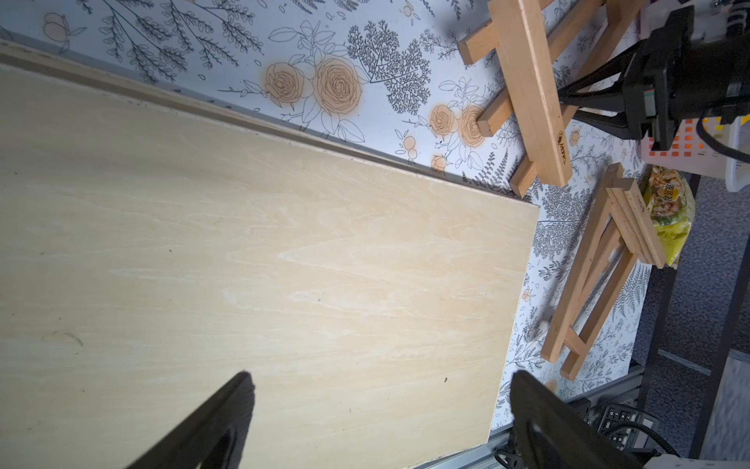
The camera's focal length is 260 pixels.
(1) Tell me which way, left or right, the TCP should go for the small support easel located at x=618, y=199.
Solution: Right
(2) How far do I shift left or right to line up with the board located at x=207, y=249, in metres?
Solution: Left by 0.118 m
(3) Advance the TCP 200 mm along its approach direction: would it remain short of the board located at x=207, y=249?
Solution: No
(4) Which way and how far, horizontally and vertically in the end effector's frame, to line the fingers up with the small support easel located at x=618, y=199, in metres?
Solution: Right by 0.329 m, then down by 0.037 m
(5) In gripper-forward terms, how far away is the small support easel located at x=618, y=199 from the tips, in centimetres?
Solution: 27.9 cm
